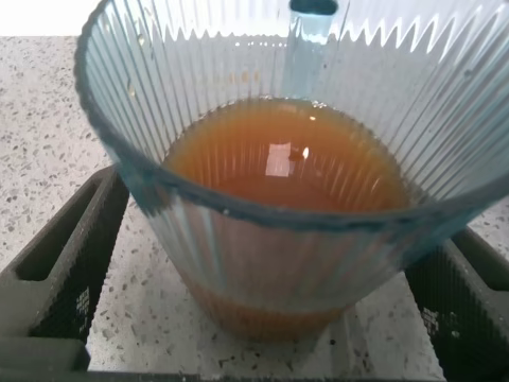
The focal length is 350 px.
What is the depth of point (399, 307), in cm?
14.0
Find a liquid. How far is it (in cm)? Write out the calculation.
Location: (280, 153)
Edge pixels: (180, 139), (398, 168)
Apparent span = √((398 − 180)² + (168 − 139)²) = 220 px
Physical span ≈ 7.2 cm
Depth = focal length × physical span ÷ apparent span = 350 × 7.2 ÷ 220 = 11.5 cm
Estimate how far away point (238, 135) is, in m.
0.126
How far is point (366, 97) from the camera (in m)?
0.115
